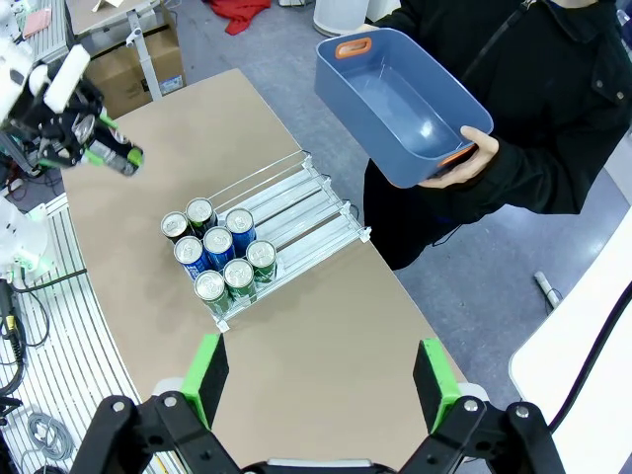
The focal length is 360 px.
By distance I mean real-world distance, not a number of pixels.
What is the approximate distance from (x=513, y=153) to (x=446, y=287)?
4.450 feet

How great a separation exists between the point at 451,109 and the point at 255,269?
45.1 cm

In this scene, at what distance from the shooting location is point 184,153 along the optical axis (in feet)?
2.728

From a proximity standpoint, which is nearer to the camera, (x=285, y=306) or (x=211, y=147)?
(x=285, y=306)

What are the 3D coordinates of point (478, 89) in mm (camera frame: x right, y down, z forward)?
(307, -298, 574)

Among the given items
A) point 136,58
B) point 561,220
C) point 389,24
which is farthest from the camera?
point 561,220

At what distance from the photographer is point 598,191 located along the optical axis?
219.1cm

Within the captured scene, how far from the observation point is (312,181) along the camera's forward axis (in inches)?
32.66

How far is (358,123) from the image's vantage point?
549 millimetres

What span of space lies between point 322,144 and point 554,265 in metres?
1.628

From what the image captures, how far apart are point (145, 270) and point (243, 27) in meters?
2.369

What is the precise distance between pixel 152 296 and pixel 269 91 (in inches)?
69.70

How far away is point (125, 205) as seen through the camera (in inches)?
30.05

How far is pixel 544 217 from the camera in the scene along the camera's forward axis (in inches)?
78.68

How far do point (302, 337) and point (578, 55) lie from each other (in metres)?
0.739

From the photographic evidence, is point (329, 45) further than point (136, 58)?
No

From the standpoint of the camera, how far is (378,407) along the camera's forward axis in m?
0.654

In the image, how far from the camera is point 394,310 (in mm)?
735

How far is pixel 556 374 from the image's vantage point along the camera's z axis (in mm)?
712

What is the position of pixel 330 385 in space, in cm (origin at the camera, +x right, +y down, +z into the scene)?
(3.0, 27.1, 66.4)

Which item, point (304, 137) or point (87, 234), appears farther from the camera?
point (304, 137)

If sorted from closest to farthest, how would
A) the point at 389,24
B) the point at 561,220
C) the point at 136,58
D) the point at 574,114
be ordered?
the point at 574,114, the point at 389,24, the point at 136,58, the point at 561,220

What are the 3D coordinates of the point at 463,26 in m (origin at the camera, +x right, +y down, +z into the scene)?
(0.278, -0.414, 0.532)
